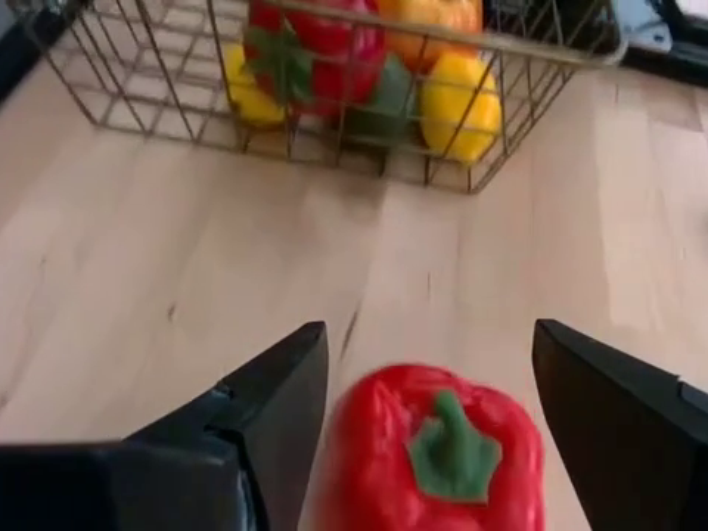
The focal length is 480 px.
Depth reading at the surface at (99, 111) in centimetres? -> I'd estimate 31.0 centimetres.
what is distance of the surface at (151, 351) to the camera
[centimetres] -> 23.6 centimetres.
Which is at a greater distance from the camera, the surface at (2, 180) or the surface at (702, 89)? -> My answer is the surface at (702, 89).
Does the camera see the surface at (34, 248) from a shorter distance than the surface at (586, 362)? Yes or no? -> No.
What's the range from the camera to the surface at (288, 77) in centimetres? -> Roughly 24.0 centimetres from the viewpoint.
